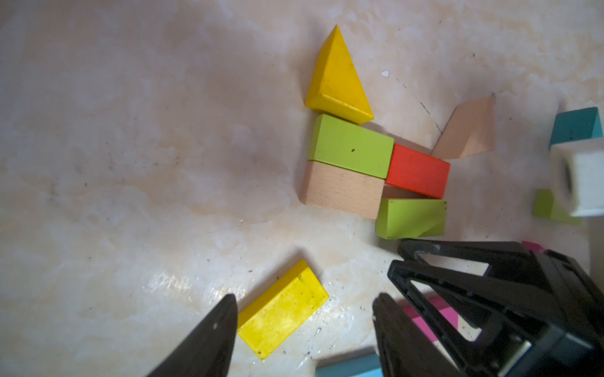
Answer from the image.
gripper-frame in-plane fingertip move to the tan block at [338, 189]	0.02 m to the right and 0.02 m up
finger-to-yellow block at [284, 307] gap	0.06 m
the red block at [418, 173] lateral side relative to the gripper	Right
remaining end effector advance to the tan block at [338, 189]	0.07 m
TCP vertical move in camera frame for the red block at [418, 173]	Up
